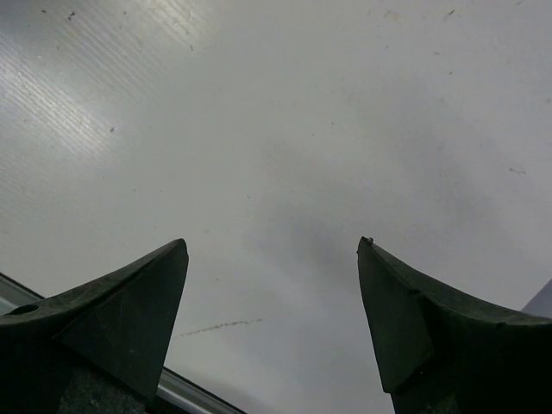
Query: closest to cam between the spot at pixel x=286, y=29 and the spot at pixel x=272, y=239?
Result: The spot at pixel x=286, y=29, it seems.
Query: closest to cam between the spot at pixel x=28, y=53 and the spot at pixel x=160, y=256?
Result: The spot at pixel x=160, y=256, it seems.
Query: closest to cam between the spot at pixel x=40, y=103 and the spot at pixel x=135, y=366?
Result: The spot at pixel x=135, y=366, it seems.
